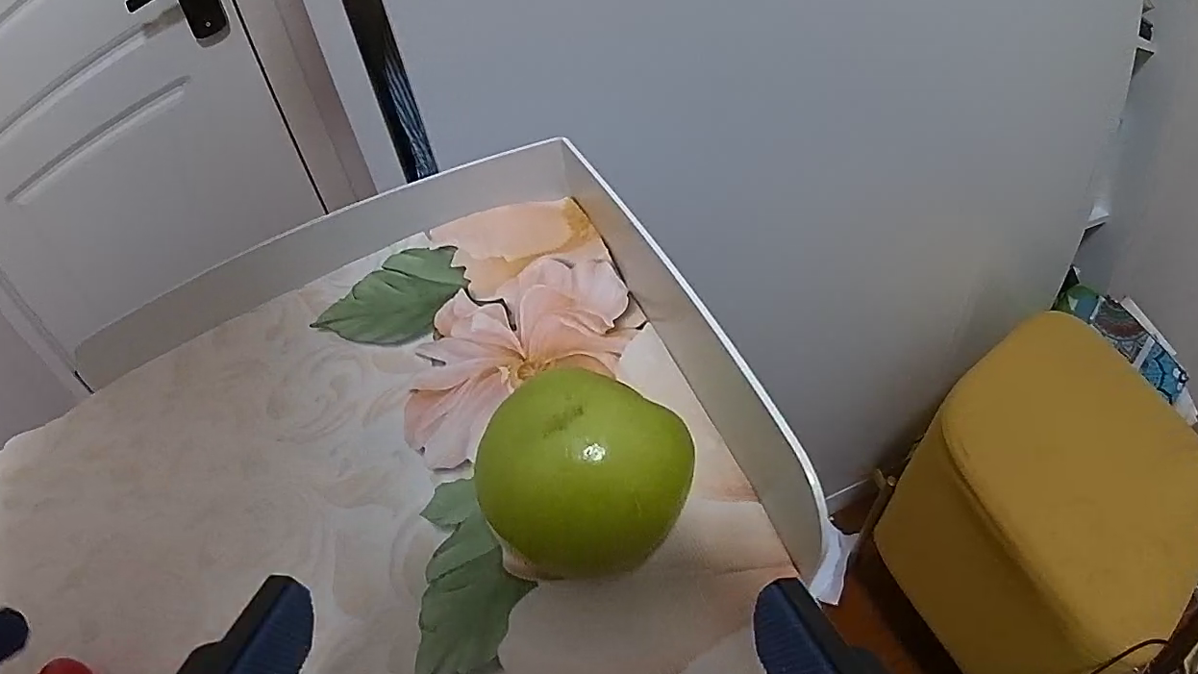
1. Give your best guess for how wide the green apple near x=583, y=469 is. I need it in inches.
1.9
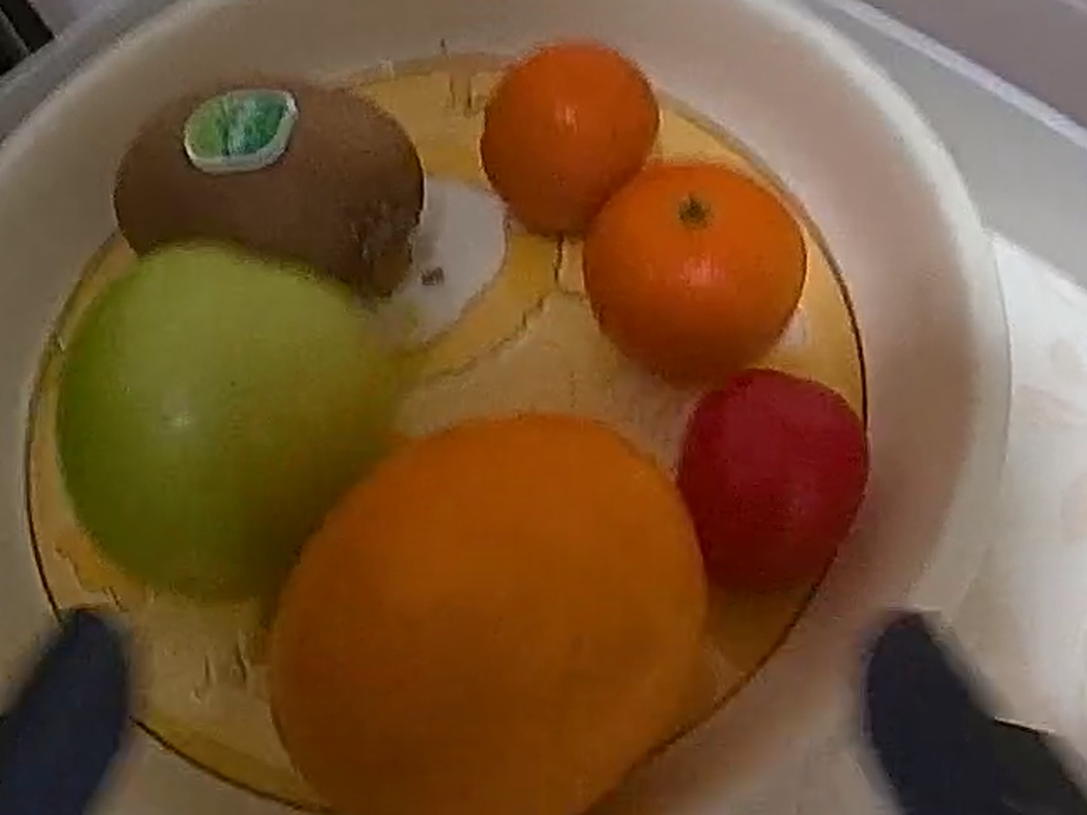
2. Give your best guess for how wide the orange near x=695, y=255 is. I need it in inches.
1.4
